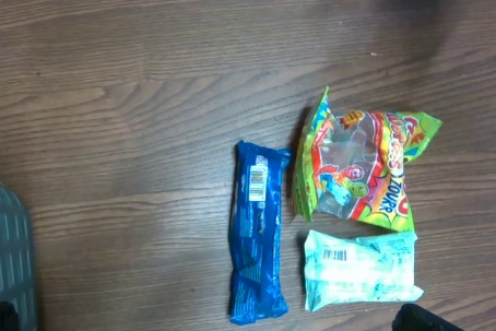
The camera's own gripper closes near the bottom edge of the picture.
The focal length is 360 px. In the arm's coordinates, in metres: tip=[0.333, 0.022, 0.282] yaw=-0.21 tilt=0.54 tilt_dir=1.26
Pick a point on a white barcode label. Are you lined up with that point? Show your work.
White barcode label: pixel (257, 170)
Where the gripper would land: (183, 251)
Offset right in the picture ≈ 0.073 m
Offset up in the picture ≈ 0.084 m
Picture right, in the arm's axes = (cos(yaw), sin(yaw)) = (cos(-0.21), sin(-0.21)) = (0.978, -0.208)
Picture up, in the arm's axes = (-sin(yaw), cos(yaw)) = (0.208, 0.978)
Move = offset right · picture right + offset up · picture up = 0.073 · (0.978, -0.208) + 0.084 · (0.208, 0.978) = (0.089, 0.067) m
Target = tip + move = (0.333, 0.022) + (0.089, 0.067) = (0.422, 0.089) m
Length of the move = √(0.089² + 0.067²) = 0.111 m
Lined up (within 0.02 m)? 0.111 ≥ 0.02, so no
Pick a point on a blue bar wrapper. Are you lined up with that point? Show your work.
Blue bar wrapper: pixel (259, 304)
Where the gripper would land: (183, 251)
Offset right in the picture ≈ 0.076 m
Offset up in the picture ≈ -0.050 m
Picture right, in the arm's axes = (cos(yaw), sin(yaw)) = (cos(-0.21), sin(-0.21)) = (0.978, -0.208)
Picture up, in the arm's axes = (-sin(yaw), cos(yaw)) = (0.208, 0.978)
Move = offset right · picture right + offset up · picture up = 0.076 · (0.978, -0.208) + (-0.050) · (0.208, 0.978) = (0.064, -0.065) m
Target = tip + move = (0.333, 0.022) + (0.064, -0.065) = (0.397, -0.043) m
Length of the move = √(0.064² + (-0.065)²) = 0.091 m
Lined up (within 0.02 m)? 0.091 ≥ 0.02, so no
